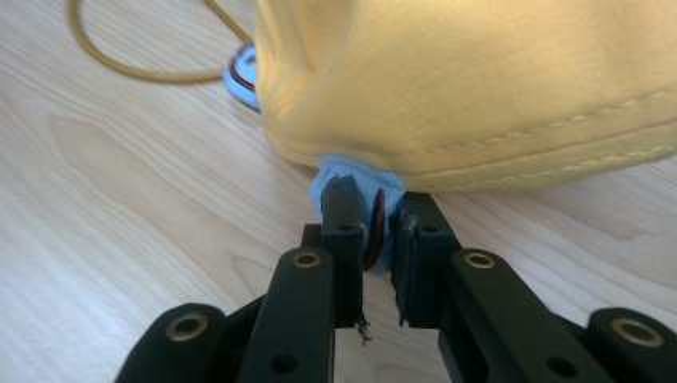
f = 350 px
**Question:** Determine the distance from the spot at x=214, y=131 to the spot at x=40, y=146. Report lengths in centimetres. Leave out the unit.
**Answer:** 8.6

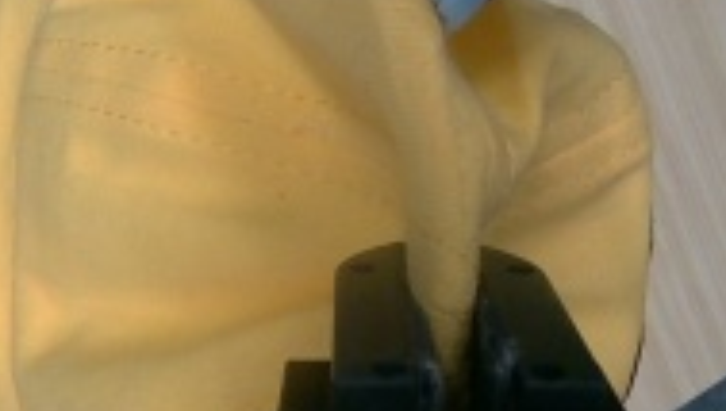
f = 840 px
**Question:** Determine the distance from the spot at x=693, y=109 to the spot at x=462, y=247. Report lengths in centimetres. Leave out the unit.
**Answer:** 42.1

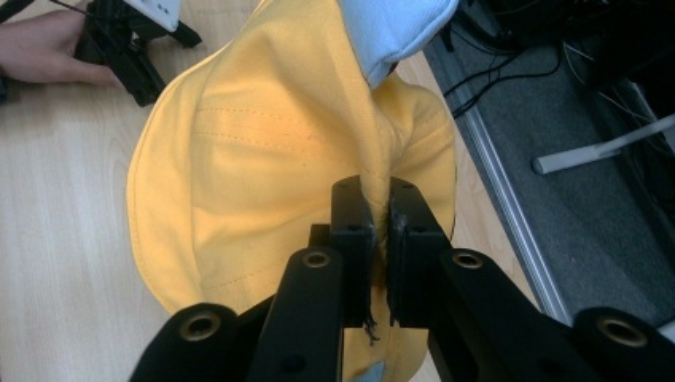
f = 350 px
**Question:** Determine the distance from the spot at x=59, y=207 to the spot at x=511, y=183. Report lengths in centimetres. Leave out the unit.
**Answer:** 139.9

